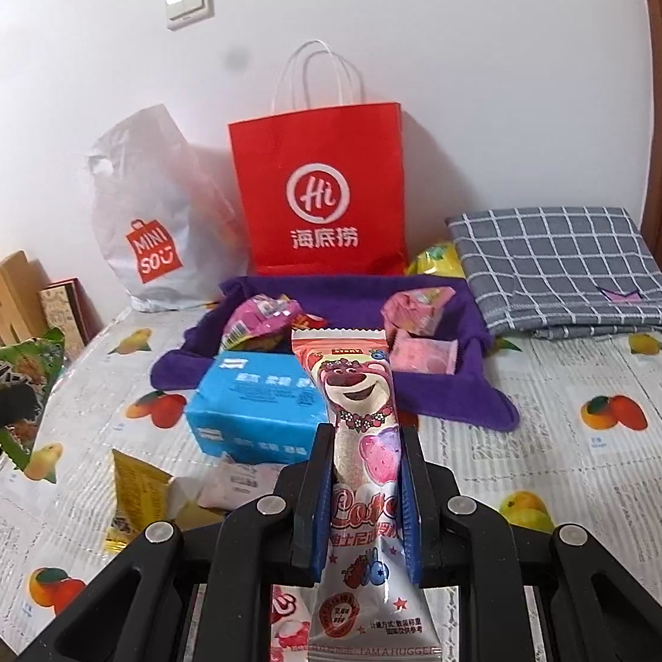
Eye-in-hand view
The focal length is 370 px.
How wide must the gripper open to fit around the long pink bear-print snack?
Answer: Just about 11 millimeters.
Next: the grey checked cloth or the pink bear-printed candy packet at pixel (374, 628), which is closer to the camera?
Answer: The pink bear-printed candy packet is in front.
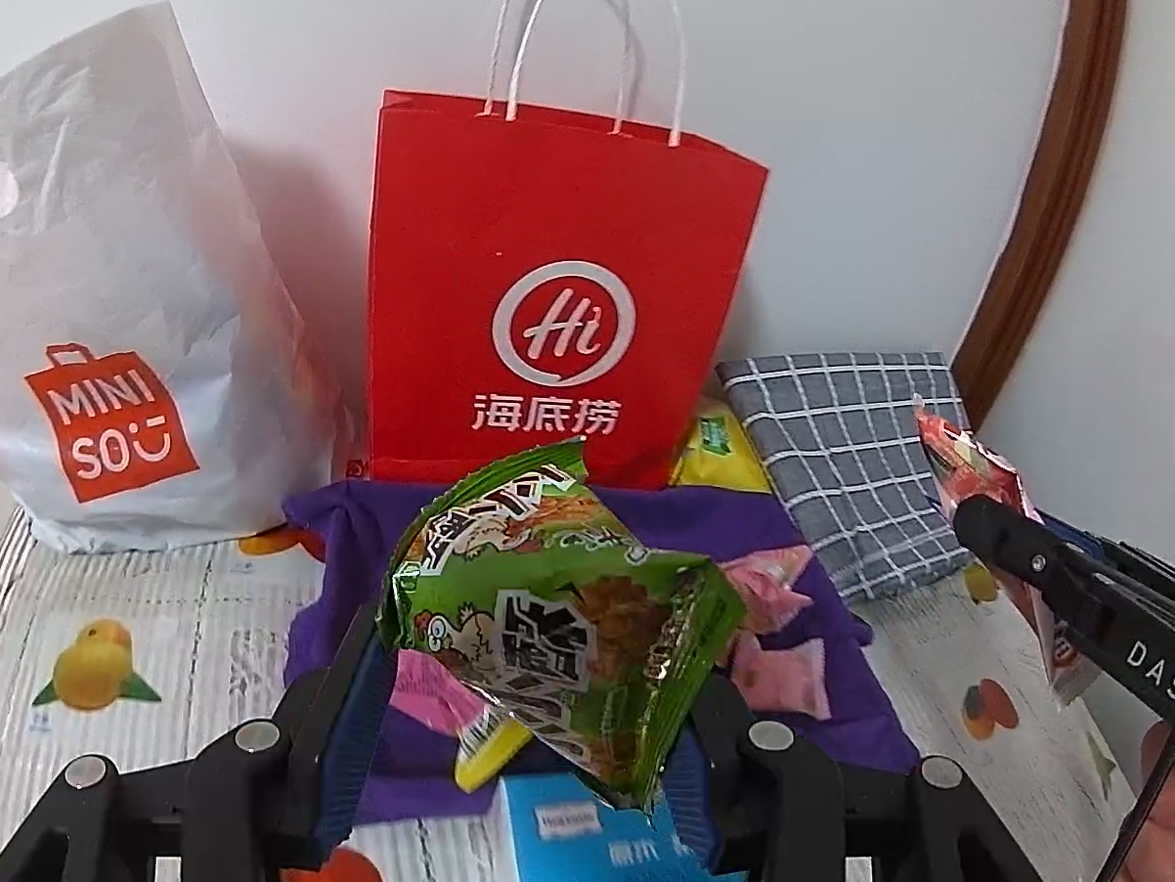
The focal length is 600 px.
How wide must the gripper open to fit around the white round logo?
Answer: Just about 87 millimeters.
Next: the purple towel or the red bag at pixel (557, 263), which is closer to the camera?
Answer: The red bag is in front.
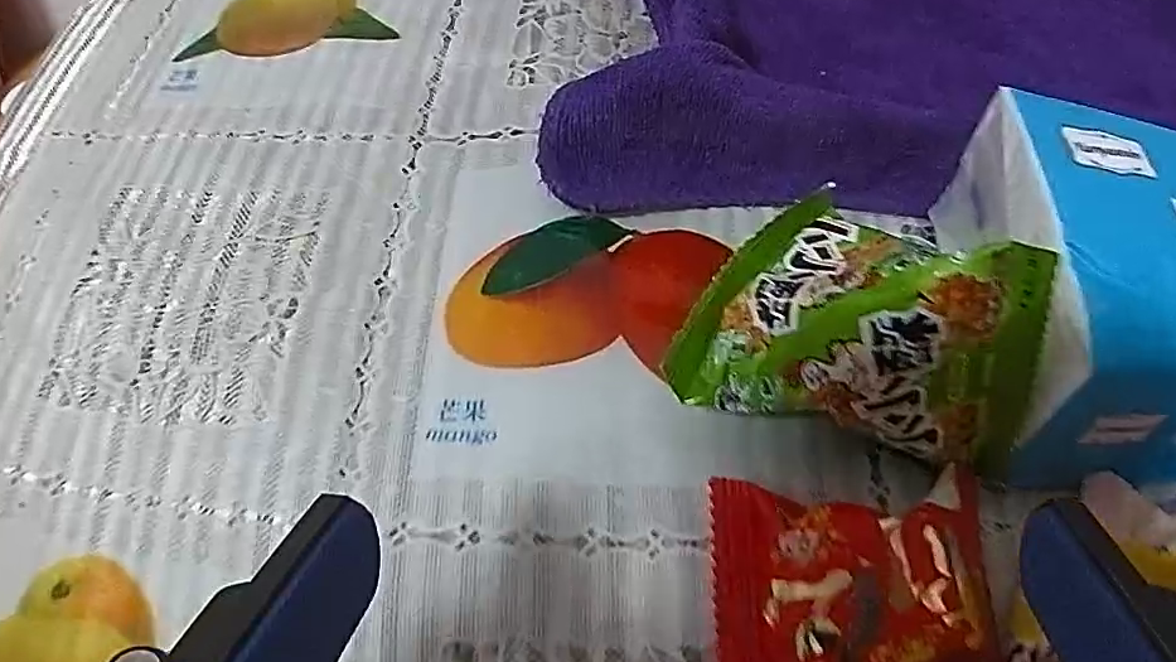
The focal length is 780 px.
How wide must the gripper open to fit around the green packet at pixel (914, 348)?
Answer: Just about 41 millimeters.
